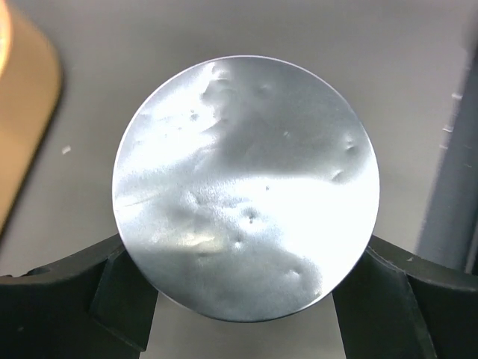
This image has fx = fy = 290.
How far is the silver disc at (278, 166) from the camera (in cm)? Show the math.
Real size: about 8.2 cm
Edge pixels: (136, 262), (356, 115)
Size in the image = sqrt((356 - 136)^2 + (262 - 115)^2) = 265 px
Depth = focal length * real size / size in the image = 290 * 8.2 / 265 = 9.0 cm
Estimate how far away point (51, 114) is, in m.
0.158
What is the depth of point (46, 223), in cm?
15.4
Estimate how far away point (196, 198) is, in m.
0.087
